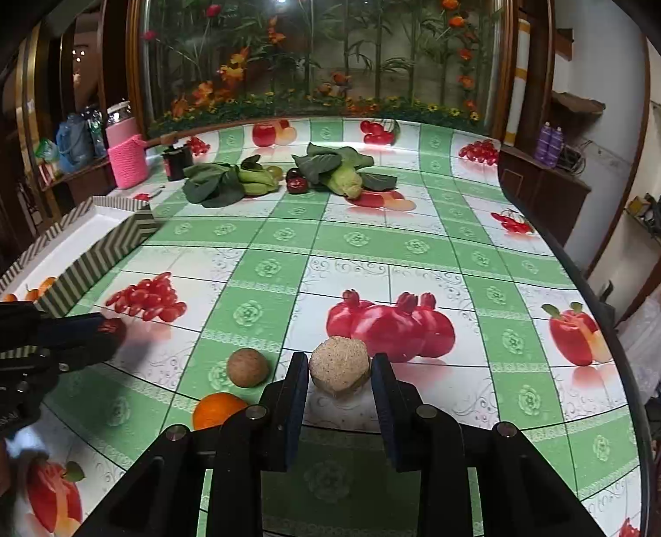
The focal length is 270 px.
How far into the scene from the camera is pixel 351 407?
0.421 ft

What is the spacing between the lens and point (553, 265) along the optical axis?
0.765 ft

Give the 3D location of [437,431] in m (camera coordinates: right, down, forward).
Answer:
(0.031, 0.046, 0.062)

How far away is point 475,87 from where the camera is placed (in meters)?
0.922

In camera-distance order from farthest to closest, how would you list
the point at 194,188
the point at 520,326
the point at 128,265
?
1. the point at 194,188
2. the point at 128,265
3. the point at 520,326

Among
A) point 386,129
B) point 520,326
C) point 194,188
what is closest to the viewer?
point 520,326

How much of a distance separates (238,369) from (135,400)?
80 mm

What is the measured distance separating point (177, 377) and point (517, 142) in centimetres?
162.8

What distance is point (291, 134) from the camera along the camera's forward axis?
45.2 cm

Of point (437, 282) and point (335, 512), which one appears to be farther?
point (437, 282)

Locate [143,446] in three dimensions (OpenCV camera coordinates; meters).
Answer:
(-0.107, 0.096, 0.097)

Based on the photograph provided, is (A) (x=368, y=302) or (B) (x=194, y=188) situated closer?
(A) (x=368, y=302)

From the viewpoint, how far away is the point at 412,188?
1.200 feet

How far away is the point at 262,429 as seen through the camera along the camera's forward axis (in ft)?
0.225

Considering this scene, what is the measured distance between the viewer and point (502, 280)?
21.2 centimetres

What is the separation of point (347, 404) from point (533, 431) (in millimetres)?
120

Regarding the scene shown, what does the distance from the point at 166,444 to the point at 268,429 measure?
32 mm

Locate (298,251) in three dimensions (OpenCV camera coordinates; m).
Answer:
(-0.028, -0.015, 0.235)

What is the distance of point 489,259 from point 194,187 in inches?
14.67

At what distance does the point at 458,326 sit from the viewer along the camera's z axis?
0.563ft

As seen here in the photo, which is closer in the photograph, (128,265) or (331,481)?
(331,481)

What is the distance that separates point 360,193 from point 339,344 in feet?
0.759

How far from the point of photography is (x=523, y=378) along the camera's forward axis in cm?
13.4
